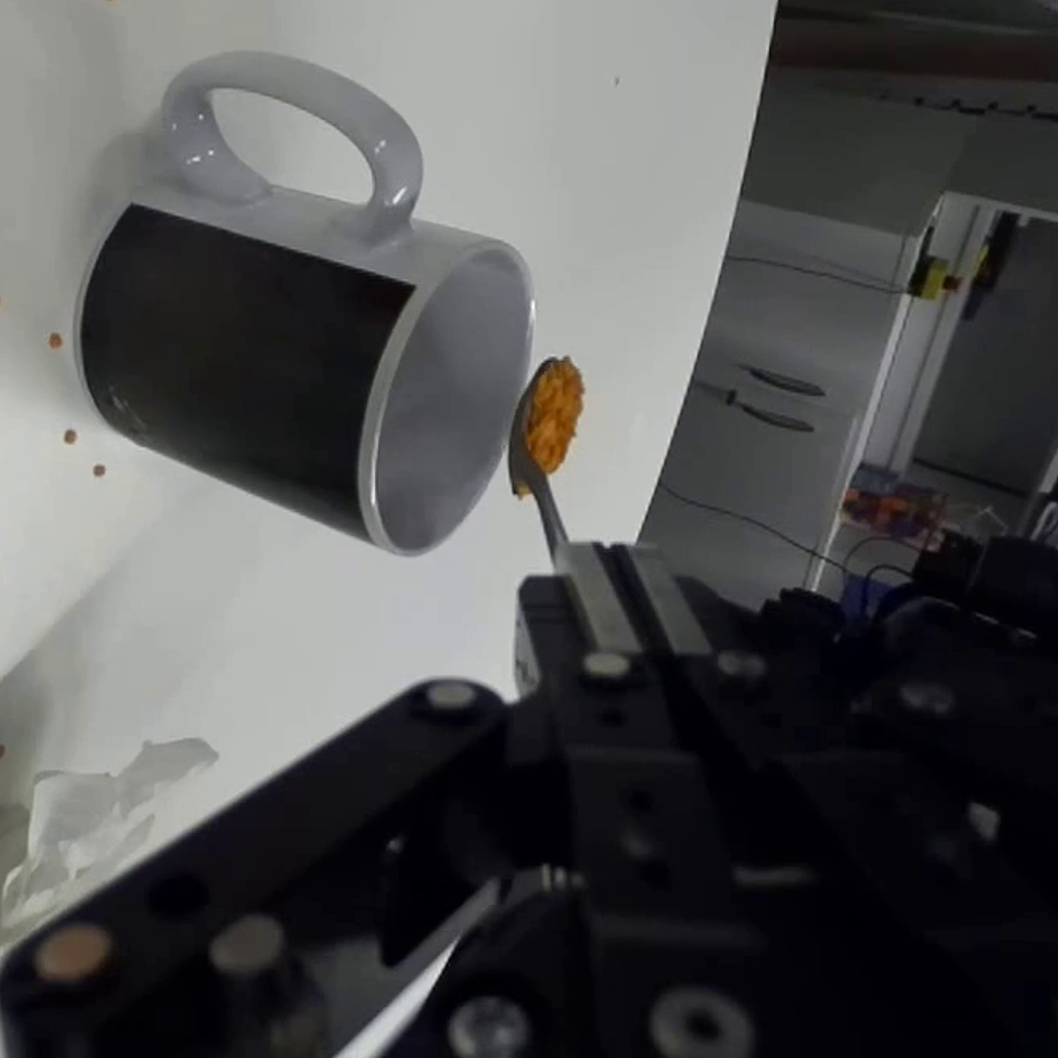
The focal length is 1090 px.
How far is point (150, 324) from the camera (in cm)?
28.2
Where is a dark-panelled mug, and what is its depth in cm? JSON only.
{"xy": [302, 321], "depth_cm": 26.1}
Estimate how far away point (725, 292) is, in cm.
235.1
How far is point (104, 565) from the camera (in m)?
0.34
